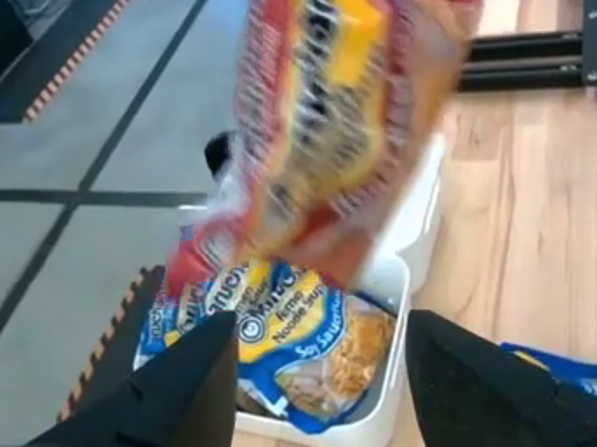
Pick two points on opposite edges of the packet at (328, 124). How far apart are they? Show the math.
Physical span ≈ 7.4 cm
Endpoints: (235, 98), (421, 151)
Span in pixels = sqrt((421 - 235)^2 + (151 - 98)^2) = 193 px
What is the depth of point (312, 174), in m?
0.205
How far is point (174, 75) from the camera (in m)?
2.632
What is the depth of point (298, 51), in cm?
18.7
